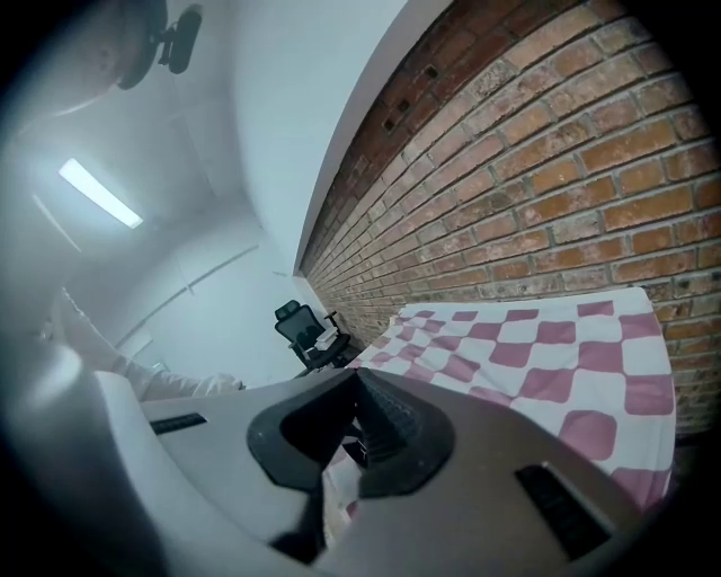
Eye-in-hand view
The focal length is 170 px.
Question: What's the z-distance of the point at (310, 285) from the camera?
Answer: approx. 2.545 meters

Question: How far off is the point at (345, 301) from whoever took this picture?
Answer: approx. 1.589 meters

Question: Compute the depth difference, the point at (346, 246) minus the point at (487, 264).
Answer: approx. 0.581 meters

